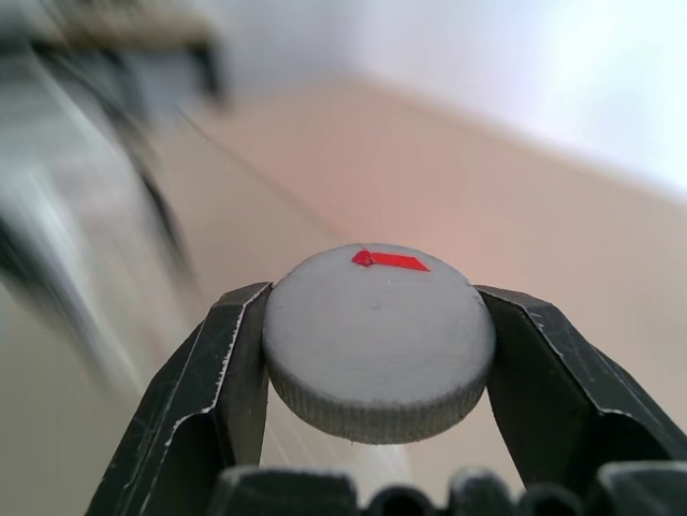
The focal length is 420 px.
Q: Is the lid's width under 1 in? Answer in JSON.
A: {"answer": false}
Q: What's the z-distance of the lid from the camera in inches? A rough figure will do. Answer in JSON.
A: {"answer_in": 3}
